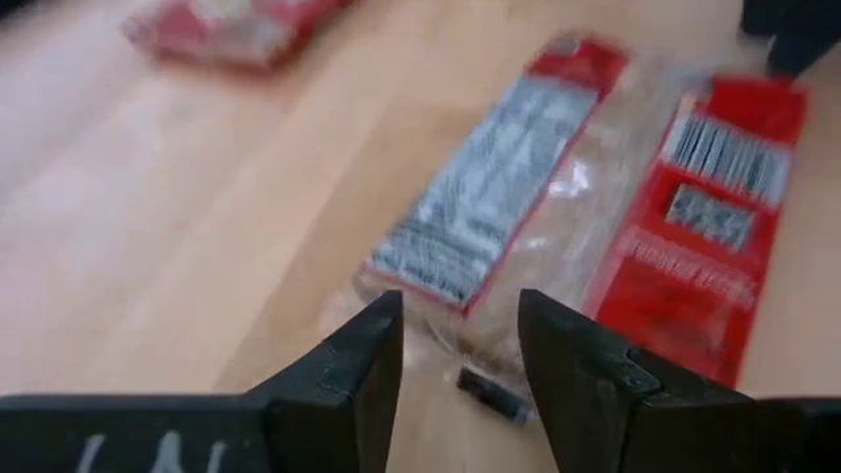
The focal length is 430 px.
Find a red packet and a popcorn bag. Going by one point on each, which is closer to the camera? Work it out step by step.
Red packet: at (678, 280), depth ≈ 12.3 cm
Popcorn bag: at (250, 33), depth ≈ 22.1 cm
Depths: 12.3 < 22.1
Answer: red packet
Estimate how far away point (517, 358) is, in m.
0.119
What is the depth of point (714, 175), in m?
0.142
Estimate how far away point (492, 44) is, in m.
0.220
